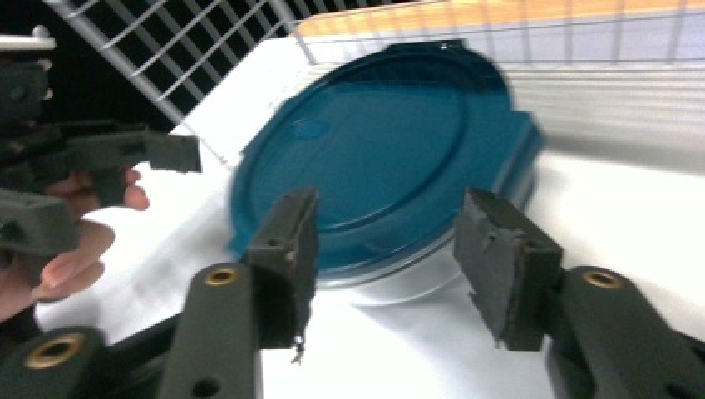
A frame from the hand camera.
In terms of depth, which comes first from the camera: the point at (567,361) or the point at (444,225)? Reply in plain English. Looks like the point at (567,361).
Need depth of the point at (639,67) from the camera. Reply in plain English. 8.4 inches.
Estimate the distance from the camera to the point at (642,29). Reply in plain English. Estimated at 9.4 inches.
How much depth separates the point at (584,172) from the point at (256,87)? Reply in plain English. 11.5 inches behind.
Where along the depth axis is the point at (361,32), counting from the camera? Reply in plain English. Estimated at 16.7 inches.
